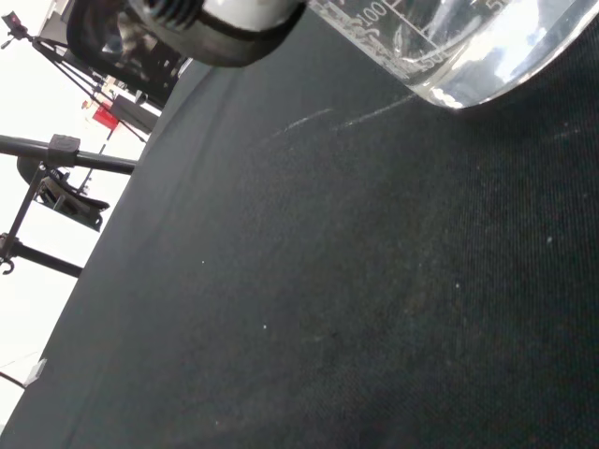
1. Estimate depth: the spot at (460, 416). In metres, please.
About 0.102 m.
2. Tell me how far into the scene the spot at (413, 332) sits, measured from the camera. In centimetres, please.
About 12.3 cm.
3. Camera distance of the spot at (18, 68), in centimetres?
It's 491.0 cm away.
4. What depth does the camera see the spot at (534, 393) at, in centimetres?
It's about 9.2 cm away.
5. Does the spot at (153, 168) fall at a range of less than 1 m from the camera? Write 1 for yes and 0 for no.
1
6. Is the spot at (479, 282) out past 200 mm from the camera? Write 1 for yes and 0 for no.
0
